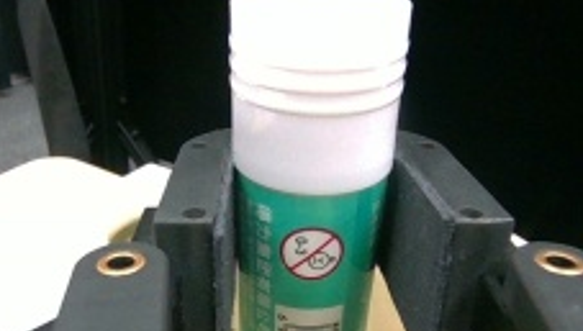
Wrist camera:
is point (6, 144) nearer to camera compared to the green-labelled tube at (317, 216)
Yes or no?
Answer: No
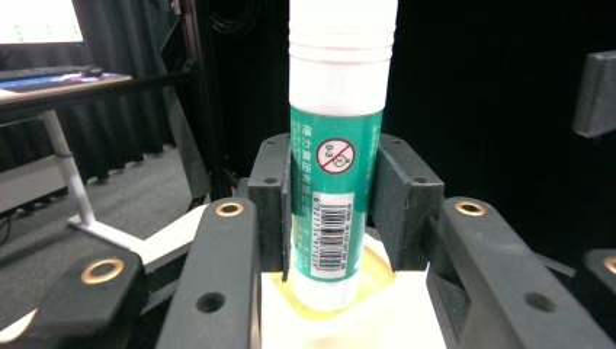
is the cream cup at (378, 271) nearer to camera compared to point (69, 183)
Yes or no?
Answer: Yes
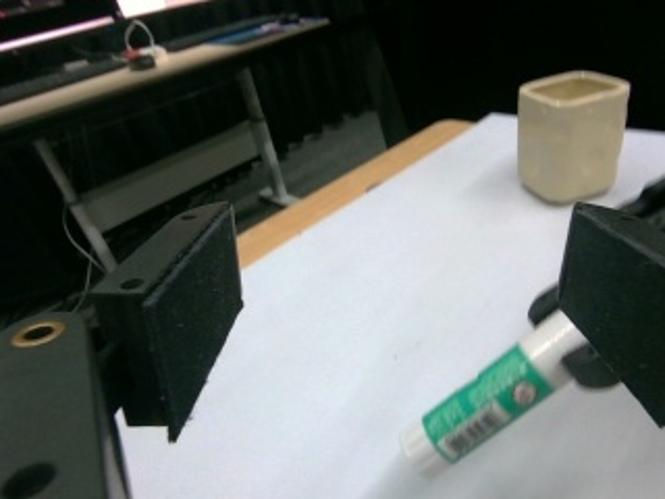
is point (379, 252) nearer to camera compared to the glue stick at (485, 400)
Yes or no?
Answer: No
